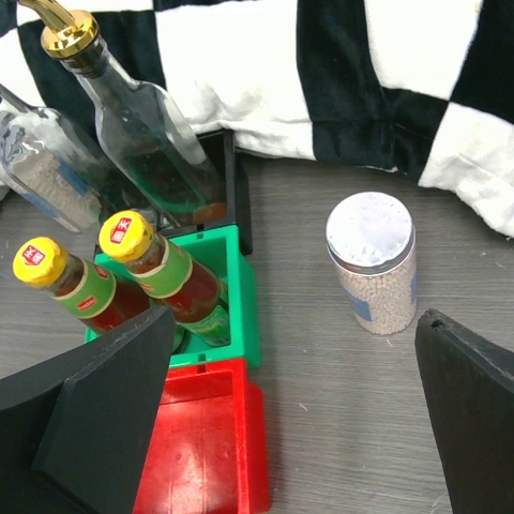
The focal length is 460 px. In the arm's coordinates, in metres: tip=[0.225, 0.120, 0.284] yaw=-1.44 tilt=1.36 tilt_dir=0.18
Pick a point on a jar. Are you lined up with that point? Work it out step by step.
Jar: at (369, 220)
Spot straight below the gripper: (372, 431)
Error right in the picture: about 0.022 m
Error up in the picture: about 0.112 m
Picture right, in the arm's axes = (cos(yaw), sin(yaw)) = (cos(-1.44), sin(-1.44)) = (0.130, -0.991)
Picture up, in the arm's axes = (-sin(yaw), cos(yaw)) = (0.991, 0.130)
Move = error right * picture right + error up * picture up = 0.022 * (0.130, -0.991) + 0.112 * (0.991, 0.130) = (0.114, -0.007) m
Goal = tip + move = (0.225, 0.120) + (0.114, -0.007) = (0.339, 0.113) m
Distance to move = sqrt(0.114^2 + (-0.007)^2) = 0.114 m
Lined up (within 0.02 m)? 0.114 >= 0.02, so no
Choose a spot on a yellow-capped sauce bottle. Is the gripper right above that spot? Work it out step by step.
Yellow-capped sauce bottle: at (177, 281)
Spot straight below the gripper: (372, 431)
Error right in the picture: about -0.119 m
Error up in the picture: about 0.088 m
Picture right, in the arm's axes = (cos(yaw), sin(yaw)) = (cos(-1.44), sin(-1.44)) = (0.130, -0.991)
Picture up, in the arm's axes = (-sin(yaw), cos(yaw)) = (0.991, 0.130)
Move = error right * picture right + error up * picture up = -0.119 * (0.130, -0.991) + 0.088 * (0.991, 0.130) = (0.072, 0.129) m
Goal = tip + move = (0.225, 0.120) + (0.072, 0.129) = (0.297, 0.249) m
Distance to move = sqrt(0.072^2 + 0.129^2) = 0.148 m
Lined up (within 0.02 m)? 0.148 >= 0.02, so no
